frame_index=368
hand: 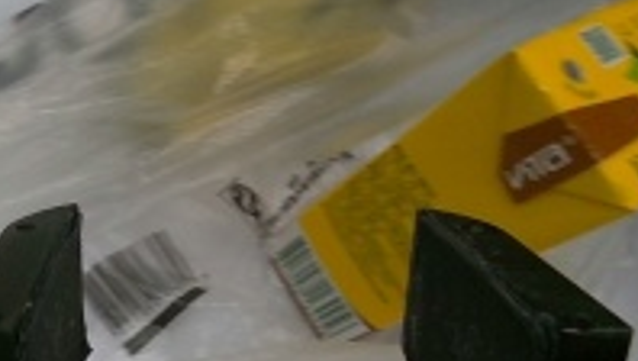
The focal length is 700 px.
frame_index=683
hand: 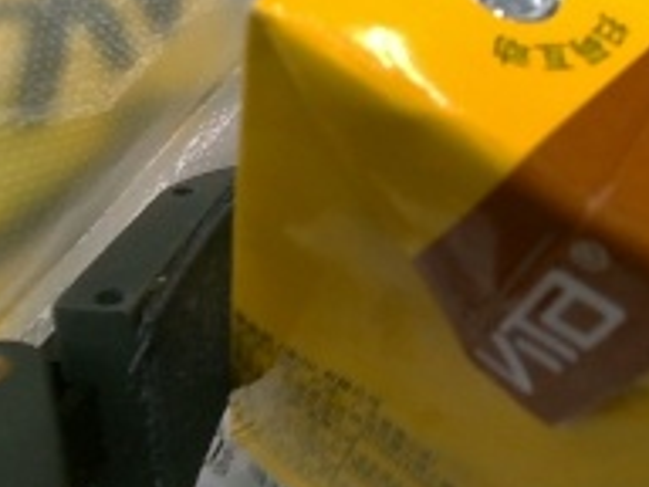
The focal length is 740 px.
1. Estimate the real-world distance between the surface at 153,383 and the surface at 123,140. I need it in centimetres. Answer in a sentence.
distance from the surface at 153,383 to the surface at 123,140 is roughly 7.6 cm
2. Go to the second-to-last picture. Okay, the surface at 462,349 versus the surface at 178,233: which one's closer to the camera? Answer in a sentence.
Comparing how far the surface at 462,349 and the surface at 178,233 are from the camera, the nearer is the surface at 462,349.
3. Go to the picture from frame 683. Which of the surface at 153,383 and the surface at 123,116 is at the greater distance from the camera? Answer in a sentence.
Ranking the surface at 153,383 and the surface at 123,116 by depth, the farther comes out as the surface at 123,116.
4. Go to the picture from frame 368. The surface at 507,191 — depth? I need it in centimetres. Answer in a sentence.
The surface at 507,191 appears at a camera distance of 16.1 cm.
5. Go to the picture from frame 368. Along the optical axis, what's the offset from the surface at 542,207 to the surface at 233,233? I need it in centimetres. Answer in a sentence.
Compared with the surface at 542,207, the surface at 233,233 is farther from the lens by 6.2 cm.
